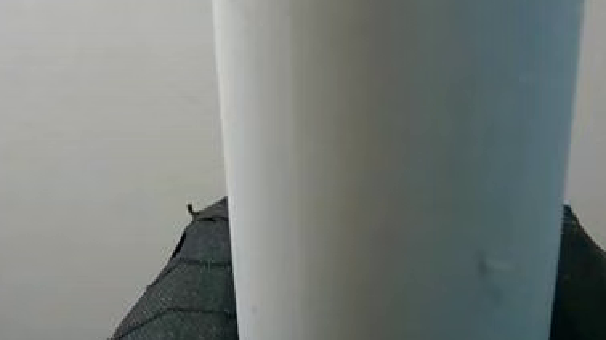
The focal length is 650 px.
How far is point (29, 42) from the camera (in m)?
0.556
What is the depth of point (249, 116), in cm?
6.1
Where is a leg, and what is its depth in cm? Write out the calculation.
Pixel: (396, 129)
Edges: (223, 142), (568, 142)
Size in pixels = 568 − 223 = 345 px
Actual size ≈ 3.3 cm
Distance from the camera = focal length × actual size ÷ size in pixels = 650 × 3.3 ÷ 345 = 6.2 cm
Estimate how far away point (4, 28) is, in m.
0.557
